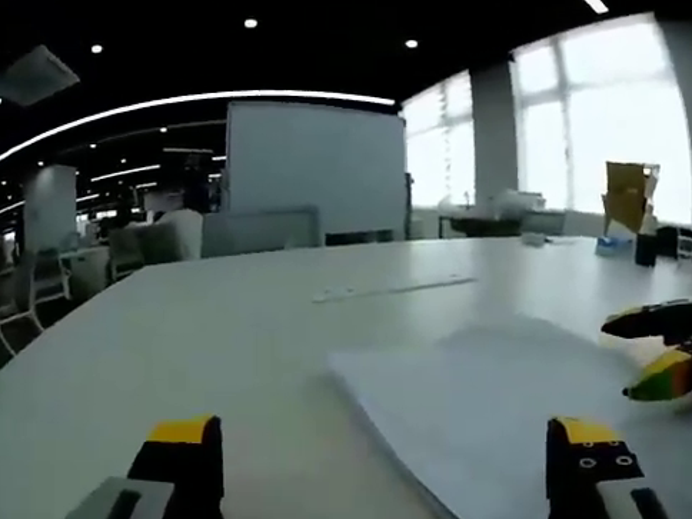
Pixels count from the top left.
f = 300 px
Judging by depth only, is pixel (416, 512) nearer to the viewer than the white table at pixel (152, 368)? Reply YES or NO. YES
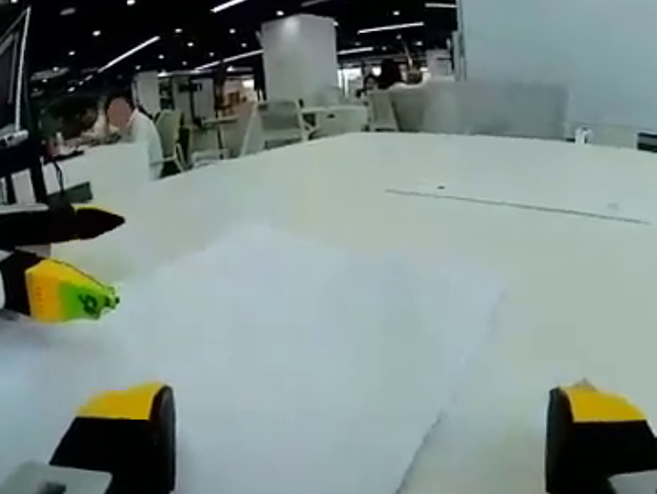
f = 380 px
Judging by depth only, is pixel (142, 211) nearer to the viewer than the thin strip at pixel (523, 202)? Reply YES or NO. NO
